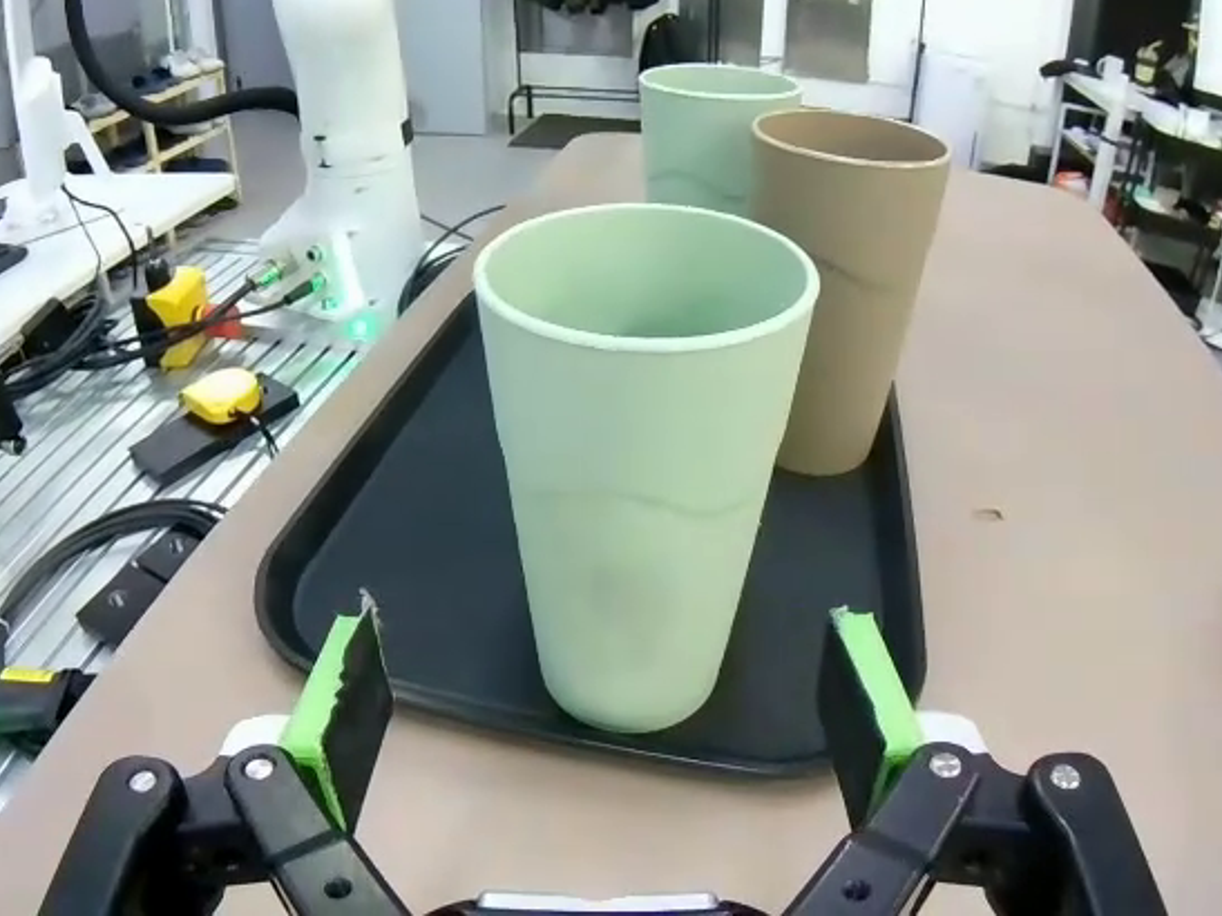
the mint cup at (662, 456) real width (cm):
7.1
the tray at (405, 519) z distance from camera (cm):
35.5
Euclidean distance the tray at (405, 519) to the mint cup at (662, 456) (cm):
20.1
